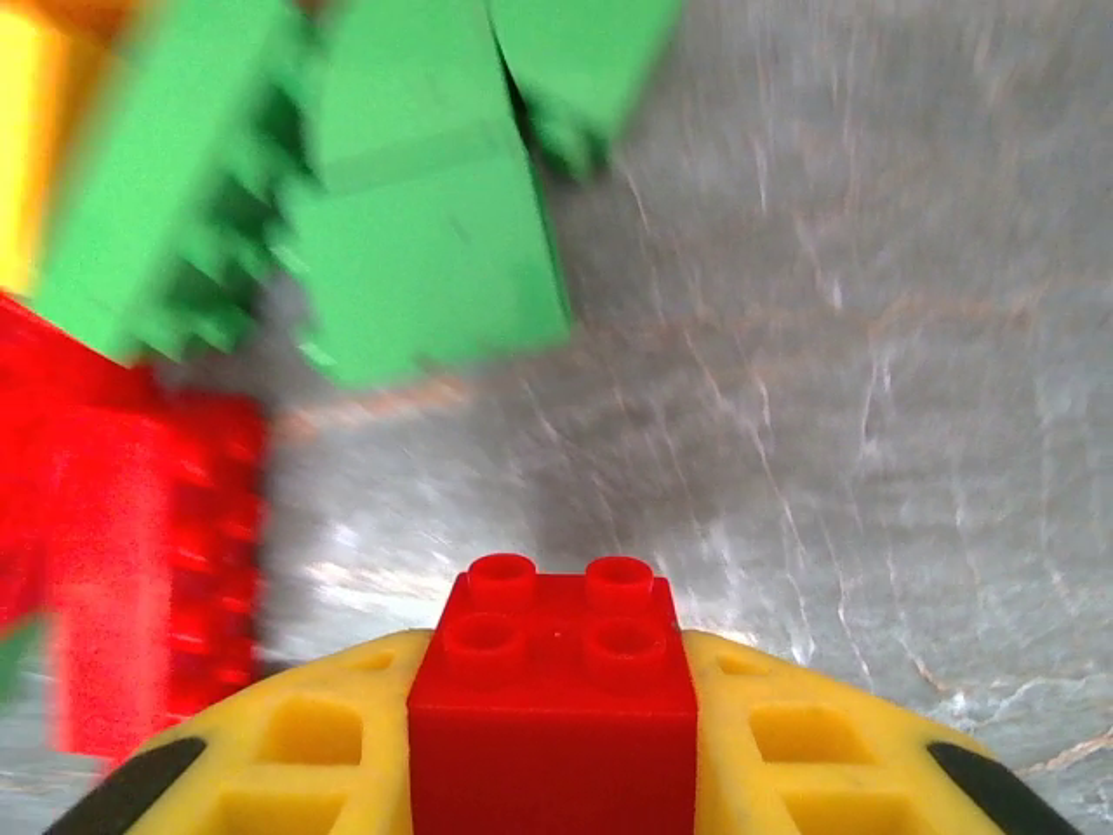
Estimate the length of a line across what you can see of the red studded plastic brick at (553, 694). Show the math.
Physical size ≈ 2.8 cm
Endpoints: (409, 694), (693, 694)
Apparent size = 693 − 409 = 284 px
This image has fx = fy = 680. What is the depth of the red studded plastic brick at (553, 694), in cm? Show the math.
Depth = focal length × physical size / apparent size = 680 × 2.8 / 284 = 6.7 cm
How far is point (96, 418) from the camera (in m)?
0.112
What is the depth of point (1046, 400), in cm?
13.3
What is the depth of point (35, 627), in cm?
14.9
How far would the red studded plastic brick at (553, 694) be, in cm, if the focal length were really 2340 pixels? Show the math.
Depth = focal length × physical size / apparent size = 2340 × 2.8 / 284 = 23.1 cm
